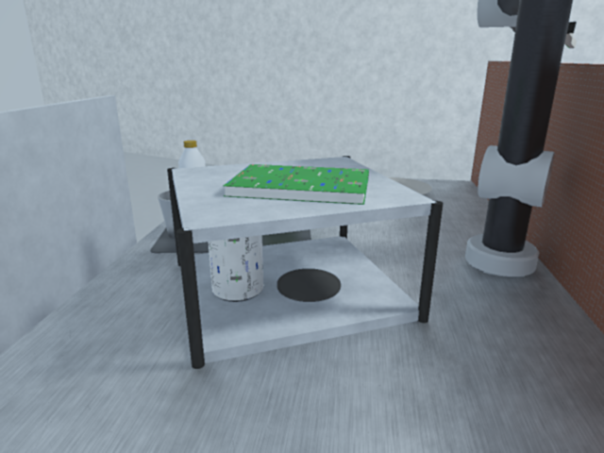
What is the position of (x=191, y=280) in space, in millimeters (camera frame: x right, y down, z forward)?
(-116, 57, 457)

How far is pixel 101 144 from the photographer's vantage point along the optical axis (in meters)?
1.26

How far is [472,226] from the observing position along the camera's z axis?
92.0 centimetres

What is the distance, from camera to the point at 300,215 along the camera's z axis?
485 mm

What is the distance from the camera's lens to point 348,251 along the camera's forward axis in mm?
762

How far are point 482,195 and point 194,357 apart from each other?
1.669 ft

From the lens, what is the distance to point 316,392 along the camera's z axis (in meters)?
0.46

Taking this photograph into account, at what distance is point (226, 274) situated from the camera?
58.5 centimetres

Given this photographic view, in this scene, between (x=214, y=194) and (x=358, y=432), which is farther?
(x=214, y=194)

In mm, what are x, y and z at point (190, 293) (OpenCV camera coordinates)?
(-119, 72, 462)

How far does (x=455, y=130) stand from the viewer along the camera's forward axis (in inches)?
115.25

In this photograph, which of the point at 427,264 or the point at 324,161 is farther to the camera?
the point at 324,161

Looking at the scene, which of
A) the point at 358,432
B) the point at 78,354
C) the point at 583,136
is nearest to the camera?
the point at 358,432

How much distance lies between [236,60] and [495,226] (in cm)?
328.7

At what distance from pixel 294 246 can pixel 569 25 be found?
66.1 centimetres

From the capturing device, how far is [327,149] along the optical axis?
11.253 ft

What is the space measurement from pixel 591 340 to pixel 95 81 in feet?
16.08

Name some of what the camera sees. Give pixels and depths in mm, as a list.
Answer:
- book (300, 184): 550 mm
- coaster (309, 285): 640 mm
